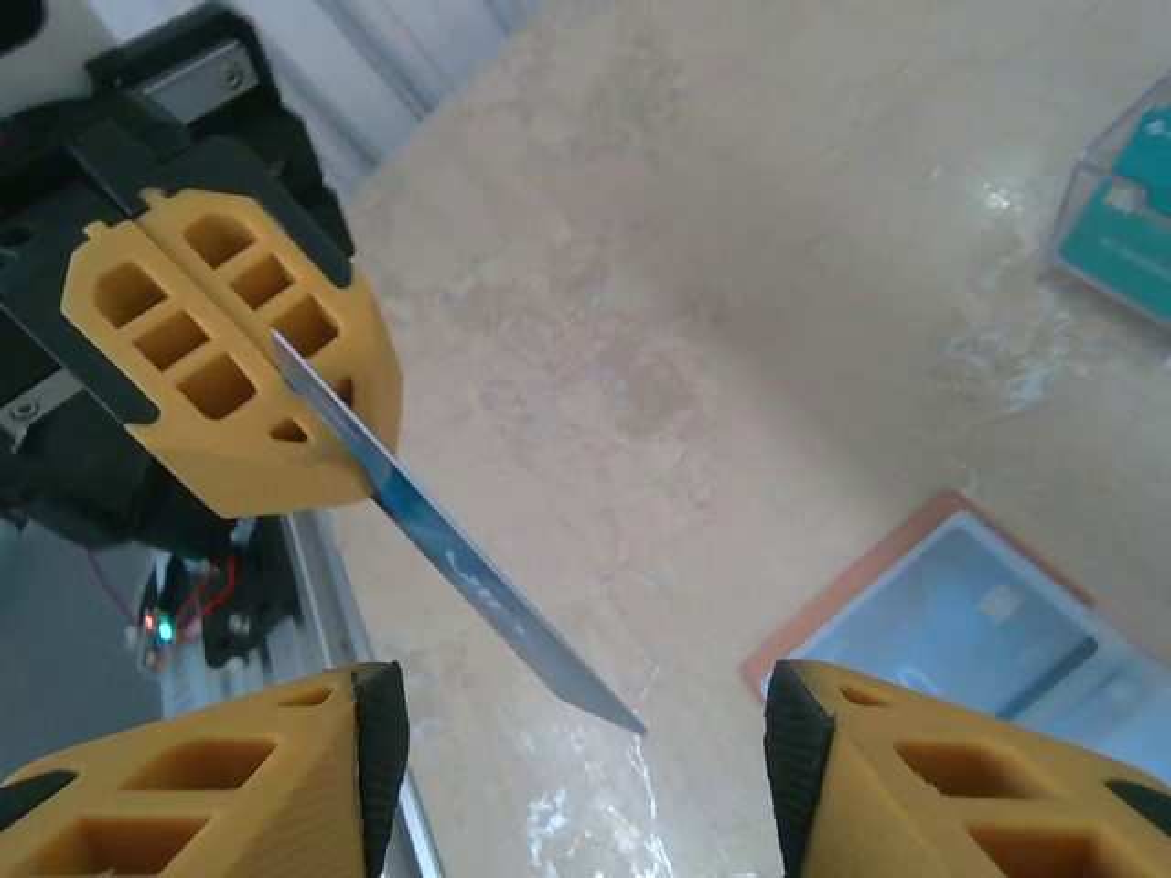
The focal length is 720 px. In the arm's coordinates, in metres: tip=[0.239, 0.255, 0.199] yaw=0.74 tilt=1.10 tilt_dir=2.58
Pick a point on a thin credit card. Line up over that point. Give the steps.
Thin credit card: pixel (399, 498)
Going straight down, the gripper lands at: (865, 811)
Error right in the picture ≈ -0.039 m
Error up in the picture ≈ 0.038 m
Picture right, in the arm's axes = (cos(yaw), sin(yaw)) = (cos(0.74), sin(0.74)) = (0.738, 0.674)
Picture up, in the arm's axes = (-sin(yaw), cos(yaw)) = (-0.674, 0.738)
Move = error right × picture right + error up × picture up = -0.039 × (0.738, 0.674) + 0.038 × (-0.674, 0.738) = (-0.054, 0.002) m
Goal = tip + move = (0.239, 0.255) + (-0.054, 0.002) = (0.185, 0.257) m
Distance to move = √((-0.054)² + 0.002²) = 0.054 m
Already lined up (within 0.02 m)? 0.054 ≥ 0.02, so no
